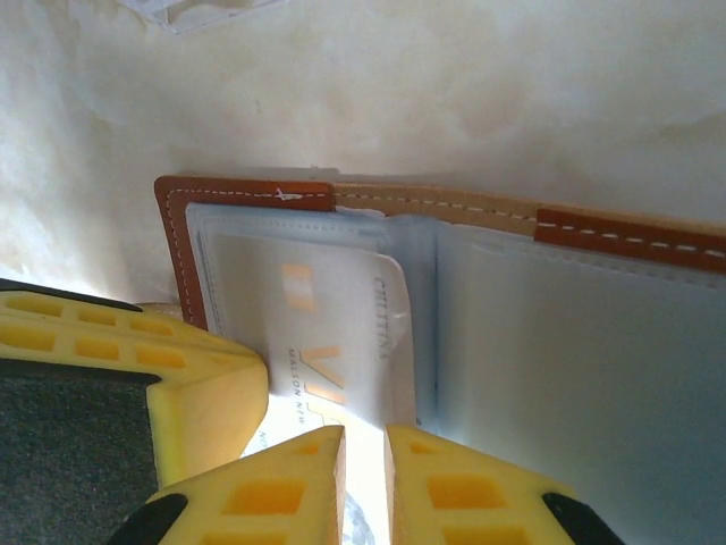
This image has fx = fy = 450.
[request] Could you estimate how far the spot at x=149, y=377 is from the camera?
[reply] Approx. 80mm
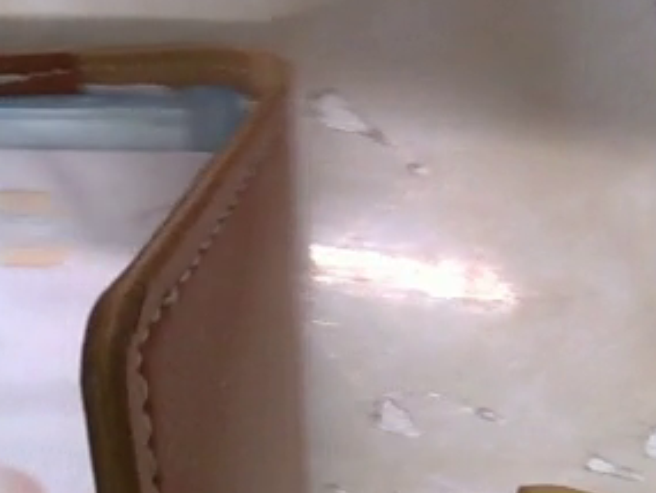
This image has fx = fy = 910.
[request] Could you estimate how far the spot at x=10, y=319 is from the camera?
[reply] Approx. 146mm
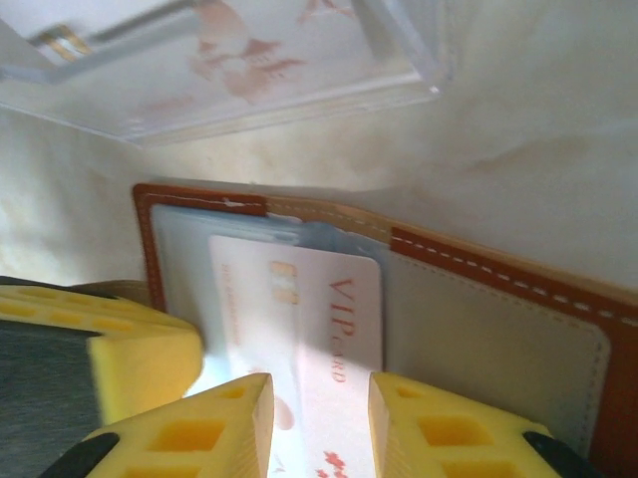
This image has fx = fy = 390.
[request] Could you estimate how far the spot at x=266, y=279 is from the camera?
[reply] Approx. 118mm
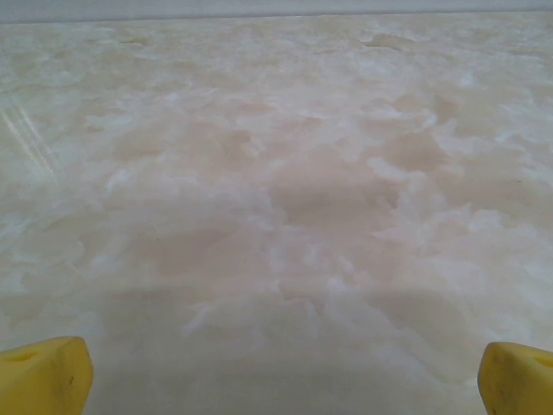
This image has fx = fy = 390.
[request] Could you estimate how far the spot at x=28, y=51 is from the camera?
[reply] Approx. 344mm
